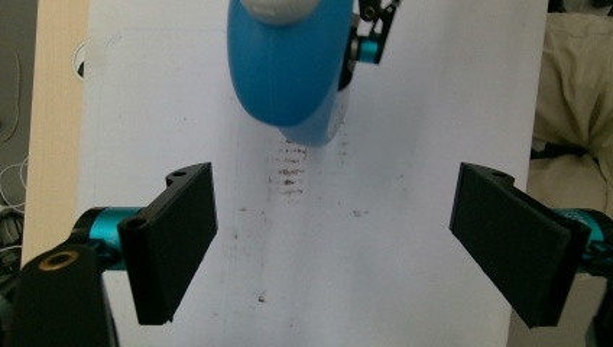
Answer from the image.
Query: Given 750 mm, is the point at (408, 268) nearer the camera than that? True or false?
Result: true
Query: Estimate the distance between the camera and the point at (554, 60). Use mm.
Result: 404 mm
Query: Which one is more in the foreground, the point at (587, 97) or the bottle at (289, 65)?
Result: the bottle at (289, 65)
